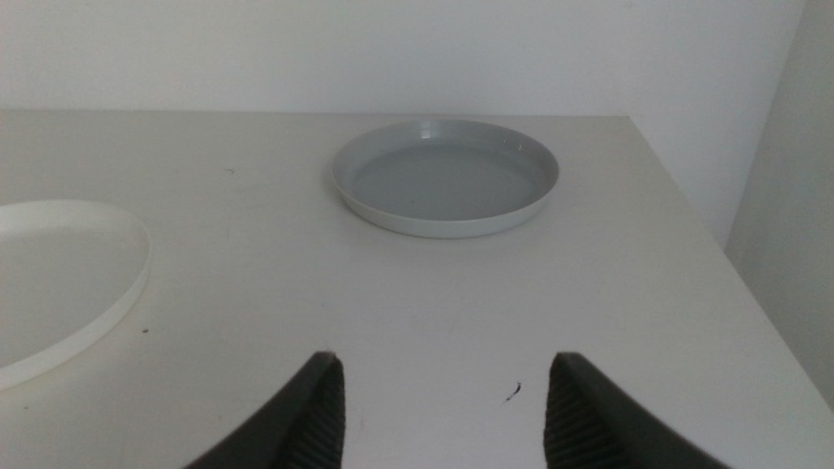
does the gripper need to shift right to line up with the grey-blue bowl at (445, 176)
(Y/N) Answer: Y.
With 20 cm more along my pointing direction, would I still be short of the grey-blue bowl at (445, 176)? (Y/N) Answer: Y.
